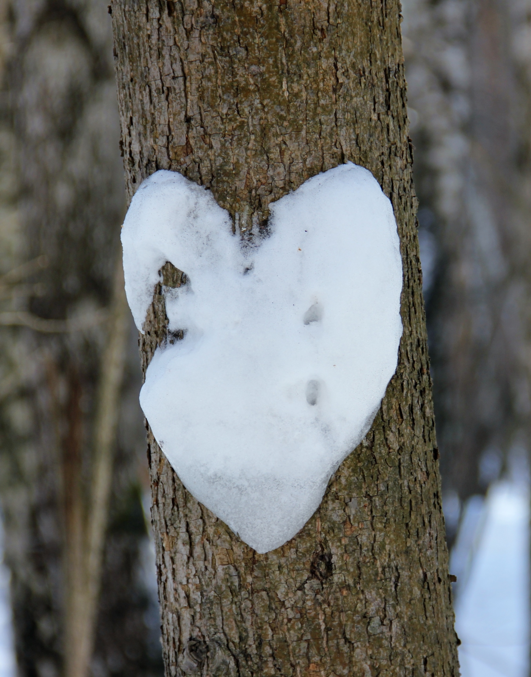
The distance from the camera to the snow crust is 61 centimetres.
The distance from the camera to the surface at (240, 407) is 61 centimetres.
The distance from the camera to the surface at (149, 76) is 63 centimetres.
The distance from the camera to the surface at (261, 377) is 60 centimetres.
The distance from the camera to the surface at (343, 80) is 62 centimetres.
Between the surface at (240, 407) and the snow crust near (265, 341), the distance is 5 centimetres.
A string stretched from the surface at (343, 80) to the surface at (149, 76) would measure 14 centimetres.
